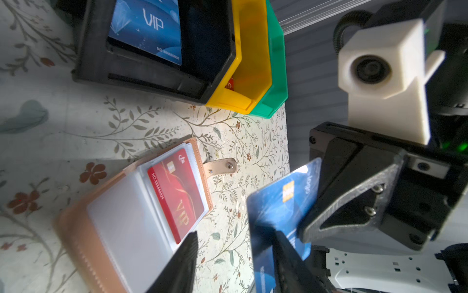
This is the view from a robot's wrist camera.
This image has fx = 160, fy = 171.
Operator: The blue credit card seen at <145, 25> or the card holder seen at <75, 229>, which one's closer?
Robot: The card holder is the nearer one.
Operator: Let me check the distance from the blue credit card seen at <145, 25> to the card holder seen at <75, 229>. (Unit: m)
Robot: About 0.164 metres.
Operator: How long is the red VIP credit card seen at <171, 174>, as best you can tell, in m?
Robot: I make the red VIP credit card seen at <171, 174> about 0.084 metres.
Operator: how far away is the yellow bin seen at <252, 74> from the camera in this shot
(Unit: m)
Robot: Its depth is about 0.271 metres.
